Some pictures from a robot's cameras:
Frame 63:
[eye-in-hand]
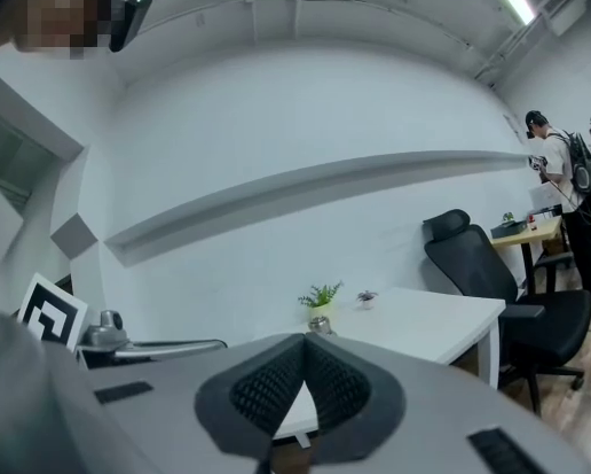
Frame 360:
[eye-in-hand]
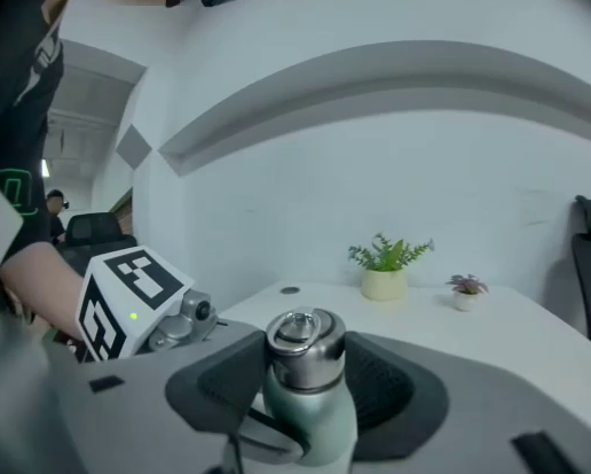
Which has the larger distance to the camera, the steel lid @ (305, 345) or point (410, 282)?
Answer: point (410, 282)
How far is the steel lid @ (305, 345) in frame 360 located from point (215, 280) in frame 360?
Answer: around 35.1 inches
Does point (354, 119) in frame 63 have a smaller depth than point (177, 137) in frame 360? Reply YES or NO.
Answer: NO
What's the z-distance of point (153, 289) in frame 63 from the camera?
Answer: around 32.0 inches
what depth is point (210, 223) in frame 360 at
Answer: around 33.2 inches
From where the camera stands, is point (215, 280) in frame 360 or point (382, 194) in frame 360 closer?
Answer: point (382, 194) in frame 360
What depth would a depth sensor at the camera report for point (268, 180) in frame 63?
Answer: around 32.8 inches
